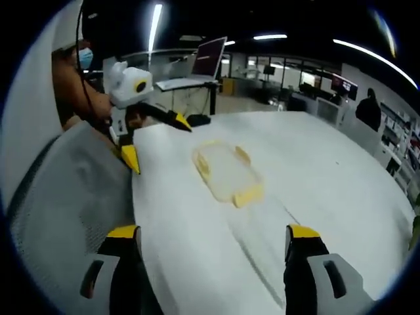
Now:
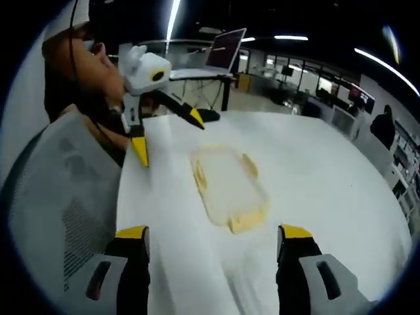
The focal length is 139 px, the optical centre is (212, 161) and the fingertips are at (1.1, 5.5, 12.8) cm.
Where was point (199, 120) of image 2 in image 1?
[186, 125]
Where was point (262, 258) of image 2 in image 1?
[265, 224]
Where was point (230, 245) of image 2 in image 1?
[236, 216]
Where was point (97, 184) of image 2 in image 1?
[111, 185]
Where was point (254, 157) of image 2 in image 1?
[247, 149]
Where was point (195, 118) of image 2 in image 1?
[183, 123]
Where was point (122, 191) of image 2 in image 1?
[134, 190]
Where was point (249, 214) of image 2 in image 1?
[249, 192]
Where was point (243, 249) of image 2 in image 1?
[247, 219]
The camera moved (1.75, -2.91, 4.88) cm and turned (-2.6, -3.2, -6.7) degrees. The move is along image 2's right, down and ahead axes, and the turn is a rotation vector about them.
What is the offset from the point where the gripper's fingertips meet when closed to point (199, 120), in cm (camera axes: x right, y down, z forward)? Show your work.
Same point in image 1: (186, 125)
Lens distortion: small
With the camera's turn undone = (186, 125) rotated by (2.6, 3.2, 6.7) degrees = (198, 116)
Parallax in y = 116 - 120 = -4 px, too small to triangulate
Depth by eye ≈ 27.8 cm
Right of the camera ≈ -2.7 cm
Down from the camera ≈ -8.5 cm
Offset = (right, down, depth) - fingertips = (-2.7, -8.5, 27.8) - (1.1, 5.5, 12.8) = (-3.8, -14.0, 15.0) cm
Between the fingers? no
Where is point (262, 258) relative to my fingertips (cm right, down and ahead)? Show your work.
Same point in image 1: (265, 224)
Lens distortion: too large to triangulate
Depth by eye ≈ 14.8 cm
Right of the camera ≈ 6.9 cm
Down from the camera ≈ 13.3 cm
Offset = (right, down, depth) - fingertips = (6.9, 13.3, 14.8) - (1.1, 5.5, 12.8) = (5.8, 7.8, 2.0) cm
Between the fingers? no
